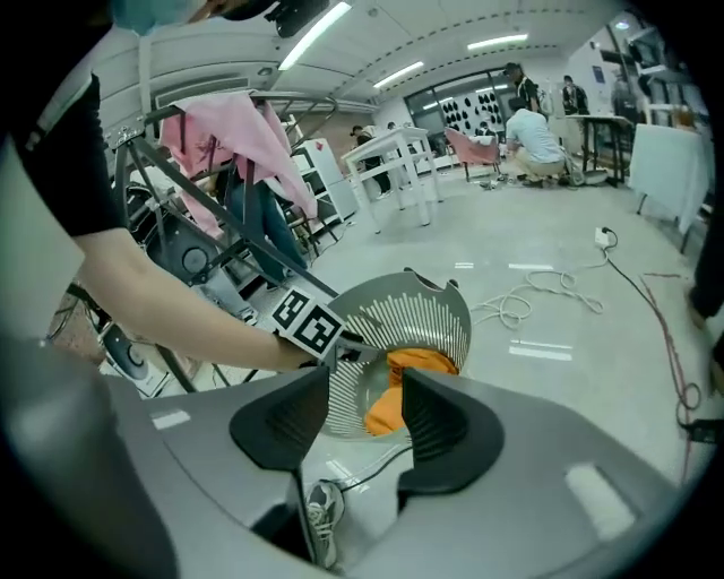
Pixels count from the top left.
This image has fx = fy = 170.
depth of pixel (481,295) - 2.0 ft
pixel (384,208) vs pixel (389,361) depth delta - 6.5 ft
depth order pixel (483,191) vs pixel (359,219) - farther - pixel (359,219)
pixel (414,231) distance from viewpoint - 4.5 ft
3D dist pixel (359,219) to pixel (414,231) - 4.5 ft
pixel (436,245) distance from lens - 3.4 ft
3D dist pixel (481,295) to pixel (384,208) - 7.4 ft
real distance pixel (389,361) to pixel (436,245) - 2.7 ft
